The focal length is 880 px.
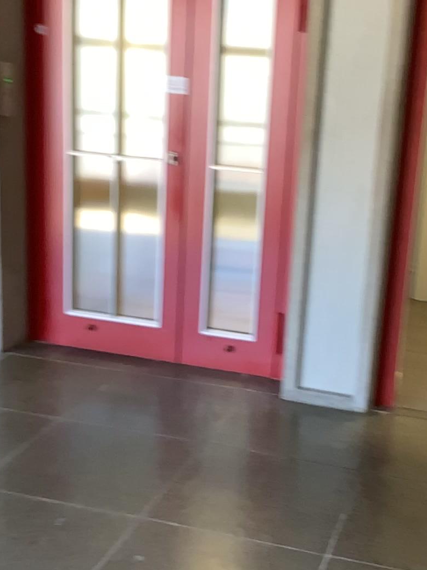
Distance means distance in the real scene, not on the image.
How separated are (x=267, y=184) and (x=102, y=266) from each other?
3.47 feet

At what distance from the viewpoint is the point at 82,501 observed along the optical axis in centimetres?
320

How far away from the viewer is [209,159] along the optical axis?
4456 mm

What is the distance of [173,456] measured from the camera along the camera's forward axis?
3.61 m

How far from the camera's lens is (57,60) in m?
4.61

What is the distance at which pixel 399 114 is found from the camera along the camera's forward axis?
3.87 metres

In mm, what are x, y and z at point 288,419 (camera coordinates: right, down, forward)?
(345, 619, 4045)

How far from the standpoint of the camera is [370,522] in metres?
3.13

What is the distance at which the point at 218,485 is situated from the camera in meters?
3.38

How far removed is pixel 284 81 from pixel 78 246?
1.45 meters

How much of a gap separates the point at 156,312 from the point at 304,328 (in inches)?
36.4

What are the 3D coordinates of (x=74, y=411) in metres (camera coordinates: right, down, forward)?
(-0.63, 0.57, 4.03)

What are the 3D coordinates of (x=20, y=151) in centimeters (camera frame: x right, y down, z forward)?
(-100, -69, 467)

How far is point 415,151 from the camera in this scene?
401cm

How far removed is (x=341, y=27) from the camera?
152 inches
